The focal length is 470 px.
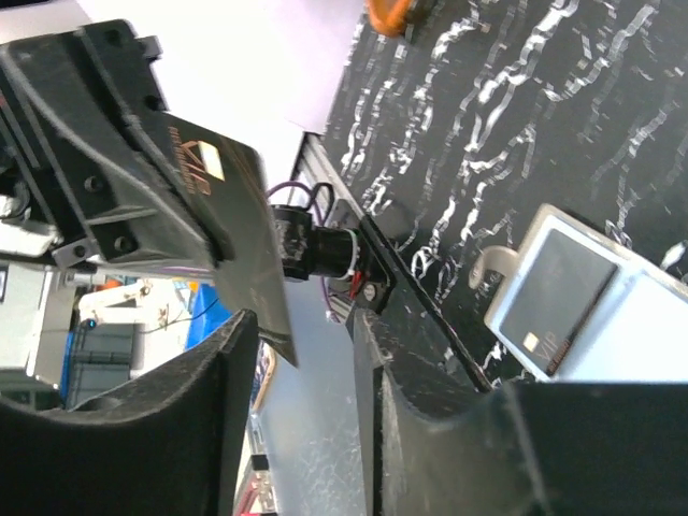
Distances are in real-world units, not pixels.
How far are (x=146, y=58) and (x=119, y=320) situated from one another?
1427 millimetres

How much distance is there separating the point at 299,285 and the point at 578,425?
0.760m

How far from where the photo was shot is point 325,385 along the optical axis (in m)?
0.644

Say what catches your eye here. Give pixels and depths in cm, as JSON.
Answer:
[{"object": "dark VIP card", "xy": [555, 301], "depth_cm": 30.8}]

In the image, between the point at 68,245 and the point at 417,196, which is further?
the point at 417,196

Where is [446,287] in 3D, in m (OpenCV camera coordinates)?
(0.093, 0.027, 0.429)

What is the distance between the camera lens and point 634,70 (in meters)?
0.292

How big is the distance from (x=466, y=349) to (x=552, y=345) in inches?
3.88

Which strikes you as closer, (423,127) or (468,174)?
(468,174)

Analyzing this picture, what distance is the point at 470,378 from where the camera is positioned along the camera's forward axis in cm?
39.3

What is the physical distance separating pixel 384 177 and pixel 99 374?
8.623ft

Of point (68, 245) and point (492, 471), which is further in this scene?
point (68, 245)

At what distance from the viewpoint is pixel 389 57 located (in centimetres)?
58.9

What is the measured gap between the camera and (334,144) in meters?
0.716

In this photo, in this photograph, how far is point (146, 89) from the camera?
0.659 feet

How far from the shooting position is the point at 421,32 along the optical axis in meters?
0.525

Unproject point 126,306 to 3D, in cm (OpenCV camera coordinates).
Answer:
(-70.1, 15.7, 146.8)

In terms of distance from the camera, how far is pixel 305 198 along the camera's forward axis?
2.664 feet
